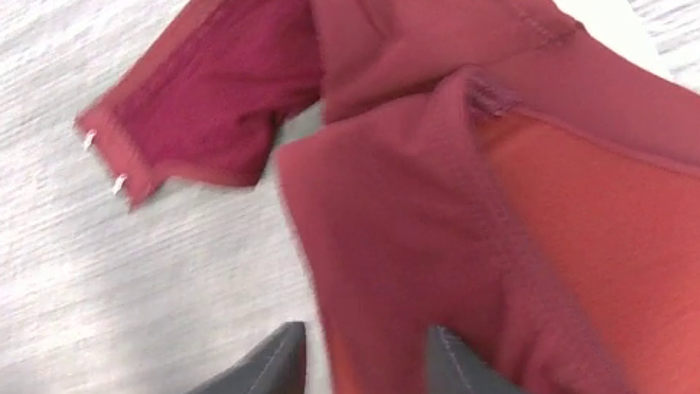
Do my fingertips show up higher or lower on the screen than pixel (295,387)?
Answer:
Higher.
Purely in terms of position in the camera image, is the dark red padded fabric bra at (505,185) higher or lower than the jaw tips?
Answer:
Higher.
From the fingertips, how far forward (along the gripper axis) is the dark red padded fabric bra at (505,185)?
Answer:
3.4 centimeters.
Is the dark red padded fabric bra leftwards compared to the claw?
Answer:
No.
